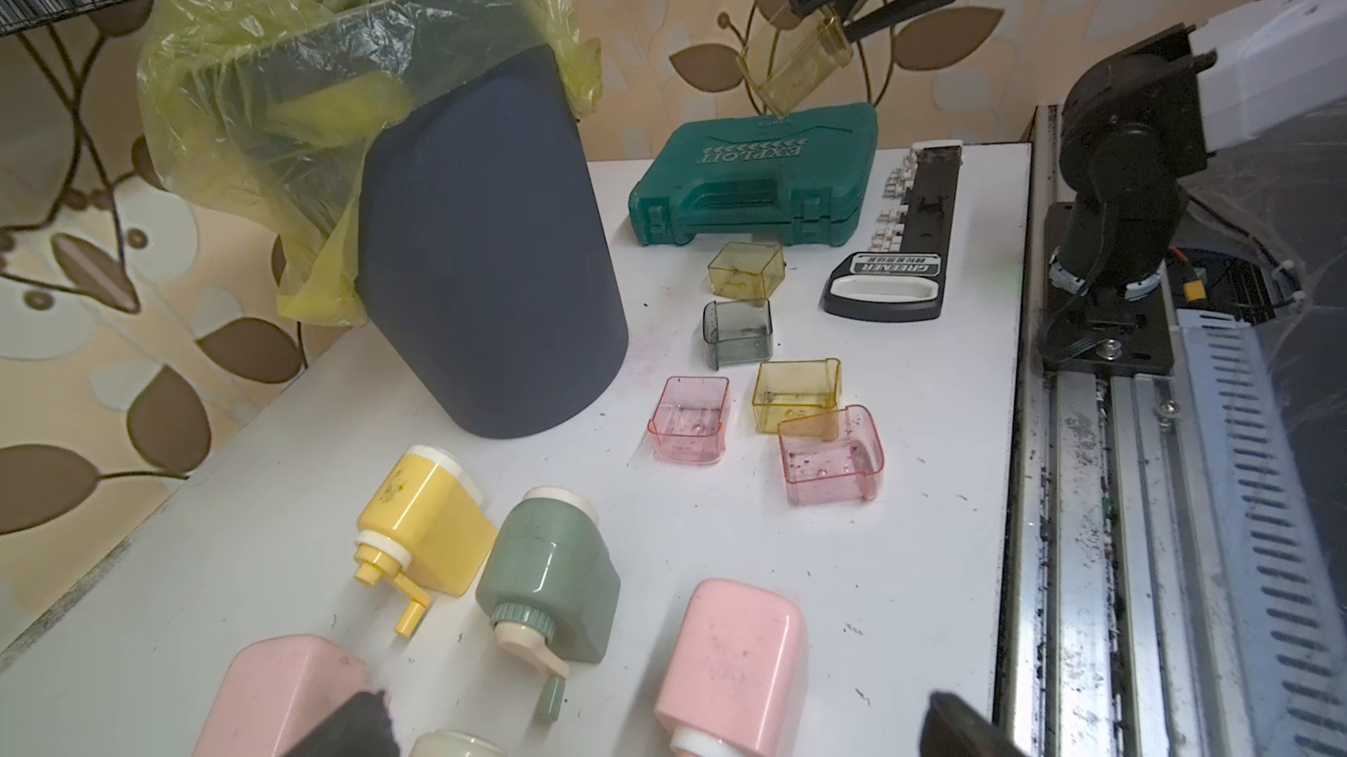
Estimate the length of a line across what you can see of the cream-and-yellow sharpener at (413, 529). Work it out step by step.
True span ≈ 8.9 cm
Edge pixels: (380, 487), (464, 593)
Apparent span = √((464 − 380)² + (593 − 487)²) = 135 px
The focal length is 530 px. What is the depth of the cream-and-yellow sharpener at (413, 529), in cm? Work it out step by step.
Depth = focal length × true span ÷ apparent span = 530 × 8.9 ÷ 135 = 34.9 cm
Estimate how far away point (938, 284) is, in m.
0.44
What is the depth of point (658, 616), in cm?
32.8
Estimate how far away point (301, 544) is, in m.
0.44
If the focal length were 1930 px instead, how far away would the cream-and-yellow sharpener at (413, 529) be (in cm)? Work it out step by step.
Depth = focal length × true span ÷ apparent span = 1930 × 8.9 ÷ 135 = 127.2 cm
